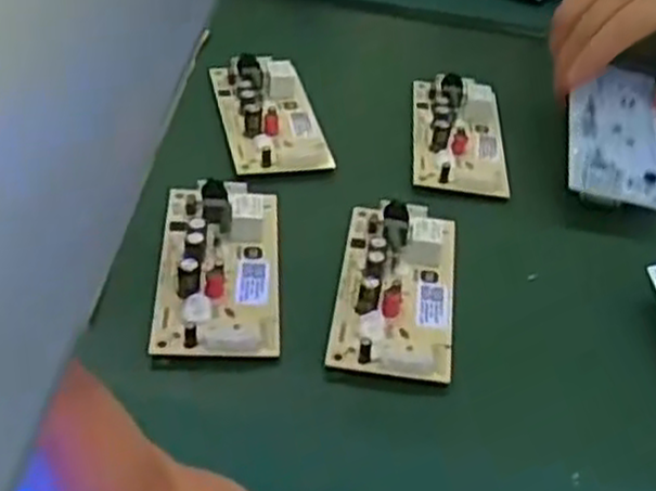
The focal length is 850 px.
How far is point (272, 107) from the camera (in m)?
0.497
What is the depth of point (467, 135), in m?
0.507
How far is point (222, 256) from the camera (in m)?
0.396
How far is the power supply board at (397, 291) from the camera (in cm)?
40.8
